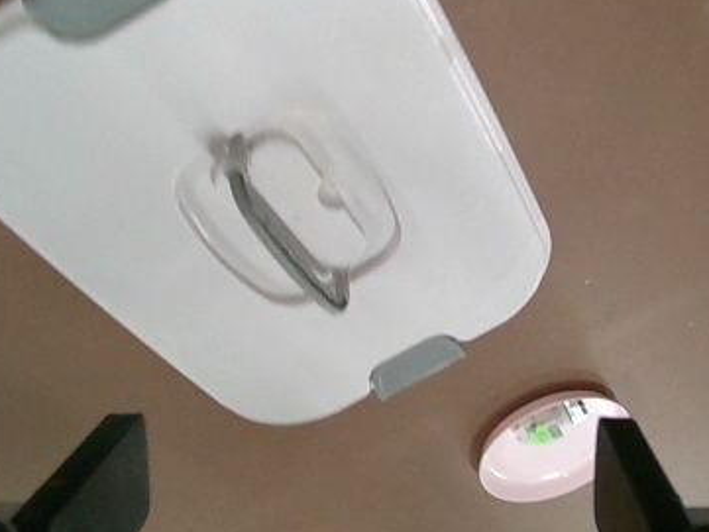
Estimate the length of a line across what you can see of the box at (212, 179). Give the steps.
True size ≈ 23.7 cm
Edge pixels: (55, 266), (458, 45)
Size in the image = sqrt((458 - 55)^2 + (266 - 45)^2) = 460 px
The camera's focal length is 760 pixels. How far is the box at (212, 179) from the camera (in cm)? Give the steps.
Distance = focal length * true size / size in the image = 760 * 23.7 / 460 = 39.2 cm
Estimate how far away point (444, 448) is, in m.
0.832
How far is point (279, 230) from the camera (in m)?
0.398
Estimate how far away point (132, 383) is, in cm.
65.8
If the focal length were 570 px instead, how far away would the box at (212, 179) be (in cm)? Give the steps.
Distance = focal length * true size / size in the image = 570 * 23.7 / 460 = 29.4 cm
